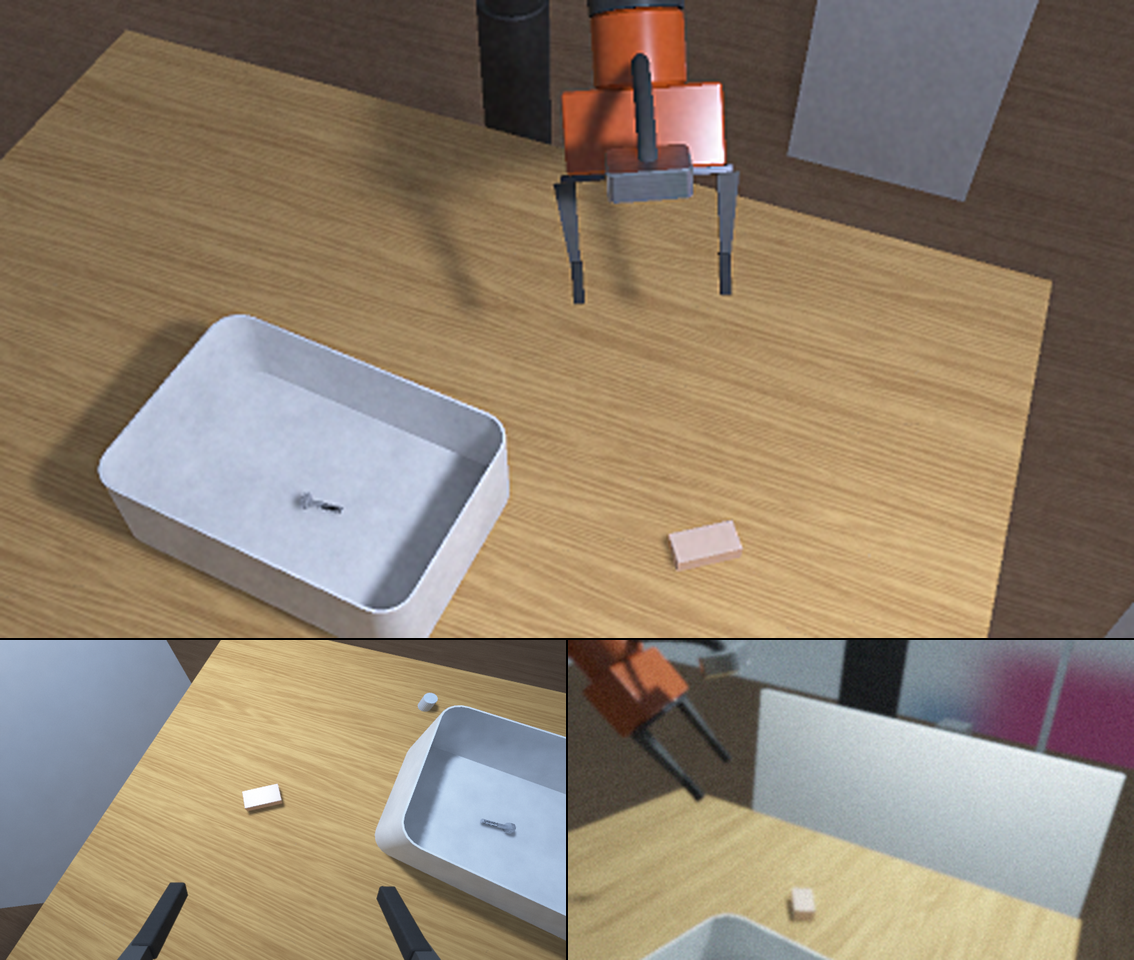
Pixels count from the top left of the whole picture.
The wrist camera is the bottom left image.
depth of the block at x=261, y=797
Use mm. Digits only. 328
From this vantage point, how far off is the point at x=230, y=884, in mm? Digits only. 309
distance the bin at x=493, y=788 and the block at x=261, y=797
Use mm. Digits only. 343
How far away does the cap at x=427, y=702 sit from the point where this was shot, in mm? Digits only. 356
